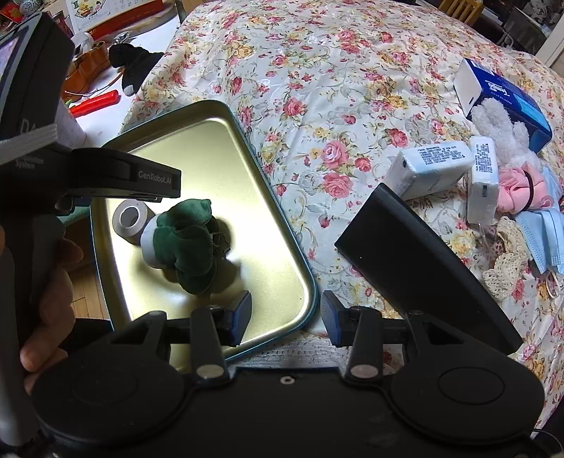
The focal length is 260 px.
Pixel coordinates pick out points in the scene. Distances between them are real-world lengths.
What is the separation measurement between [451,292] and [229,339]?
140mm

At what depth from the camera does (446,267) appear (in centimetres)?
14.3

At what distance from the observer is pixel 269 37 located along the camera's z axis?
30.5 centimetres

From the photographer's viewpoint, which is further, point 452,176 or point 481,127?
point 481,127

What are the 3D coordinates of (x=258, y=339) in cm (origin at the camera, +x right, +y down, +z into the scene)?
(-2.8, 9.7, 22.7)

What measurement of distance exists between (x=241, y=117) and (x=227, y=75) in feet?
0.25

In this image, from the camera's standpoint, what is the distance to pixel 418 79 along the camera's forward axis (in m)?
0.28

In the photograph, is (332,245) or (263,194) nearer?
(332,245)

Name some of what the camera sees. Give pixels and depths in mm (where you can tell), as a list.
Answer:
- blue box [508,95]
- black slab [420,264]: 157 mm
- face mask [543,236]
- white plush [501,130]: 196 mm

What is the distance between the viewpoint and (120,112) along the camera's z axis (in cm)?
33.5

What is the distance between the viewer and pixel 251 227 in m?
0.27

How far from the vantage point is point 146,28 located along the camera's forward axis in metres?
0.43

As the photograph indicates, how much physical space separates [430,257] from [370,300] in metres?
0.07

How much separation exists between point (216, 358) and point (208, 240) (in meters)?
0.17

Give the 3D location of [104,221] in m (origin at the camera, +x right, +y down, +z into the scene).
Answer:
(-0.217, -0.014, 0.255)

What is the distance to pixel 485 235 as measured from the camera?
0.18 meters

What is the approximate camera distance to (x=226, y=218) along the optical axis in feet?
0.89

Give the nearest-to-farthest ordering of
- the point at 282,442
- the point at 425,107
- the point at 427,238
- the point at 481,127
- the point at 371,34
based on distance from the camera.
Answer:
the point at 282,442 < the point at 427,238 < the point at 481,127 < the point at 425,107 < the point at 371,34
